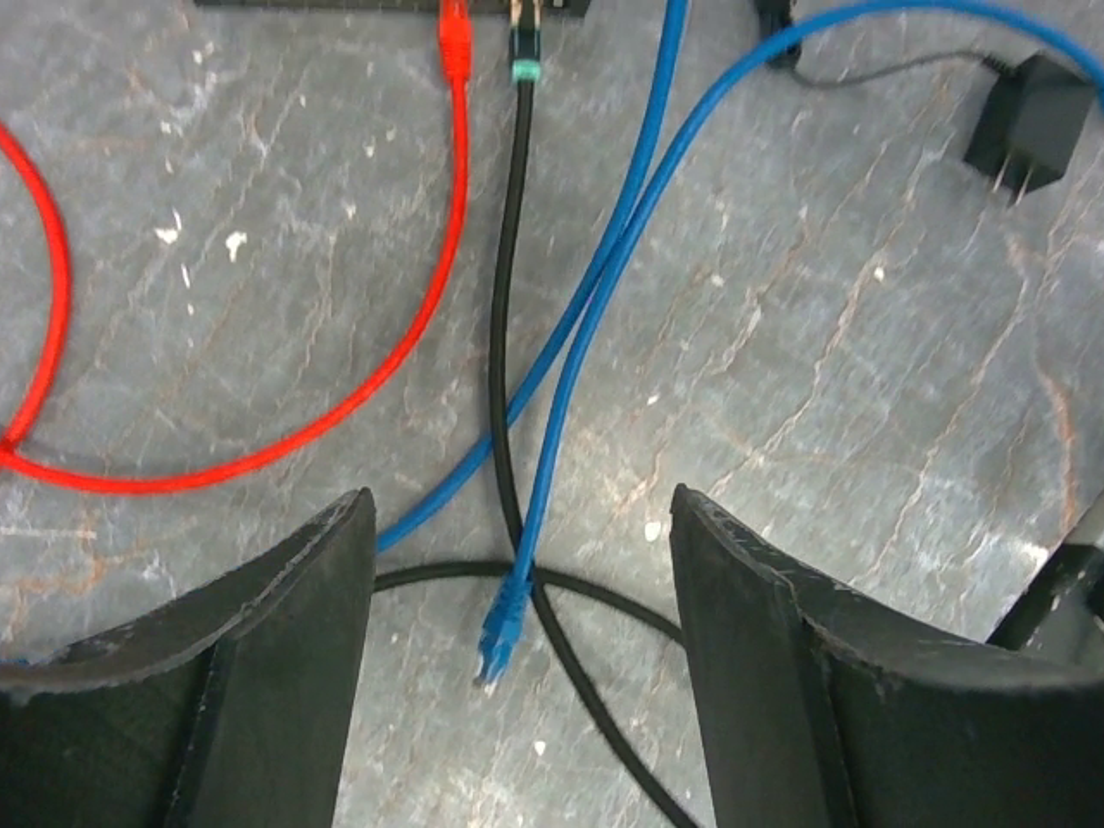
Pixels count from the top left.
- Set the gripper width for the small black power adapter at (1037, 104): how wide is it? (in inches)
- 1.6in
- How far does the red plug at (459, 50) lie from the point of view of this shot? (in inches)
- 11.7in
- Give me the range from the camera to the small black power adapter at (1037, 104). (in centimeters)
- 32.9cm
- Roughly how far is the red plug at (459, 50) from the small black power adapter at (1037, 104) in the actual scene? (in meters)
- 0.256m
